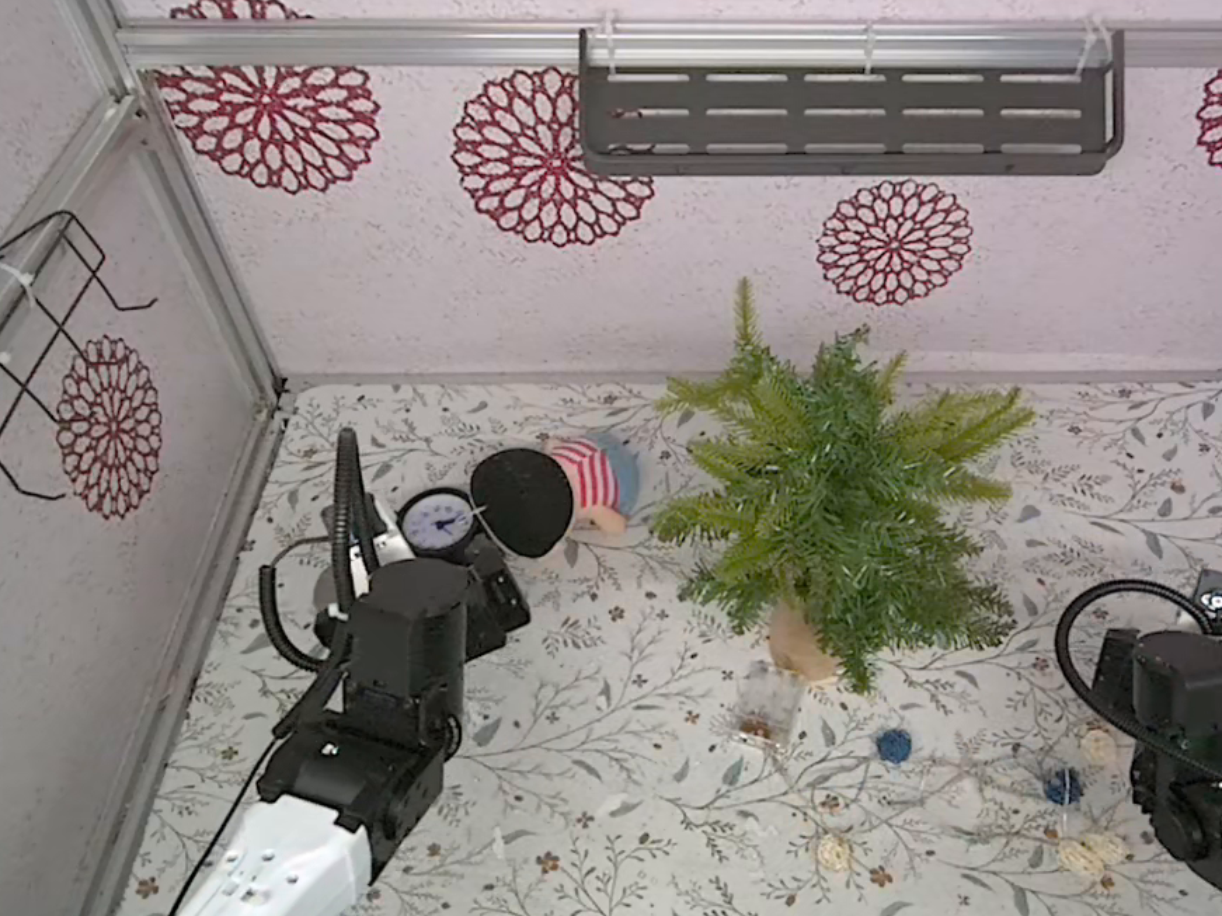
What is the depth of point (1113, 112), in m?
0.94
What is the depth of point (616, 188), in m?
1.09
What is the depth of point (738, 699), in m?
0.97
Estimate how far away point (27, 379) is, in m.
0.79
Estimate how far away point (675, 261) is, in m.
1.15
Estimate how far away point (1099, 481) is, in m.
1.15
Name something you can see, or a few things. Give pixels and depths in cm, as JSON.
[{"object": "small green christmas tree", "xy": [839, 500], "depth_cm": 75.8}]
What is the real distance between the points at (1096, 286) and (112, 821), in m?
1.14
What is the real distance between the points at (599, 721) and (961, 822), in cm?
33.4
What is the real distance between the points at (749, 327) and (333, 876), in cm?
47.5
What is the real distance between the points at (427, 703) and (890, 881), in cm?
45.9
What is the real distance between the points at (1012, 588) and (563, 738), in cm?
46.8
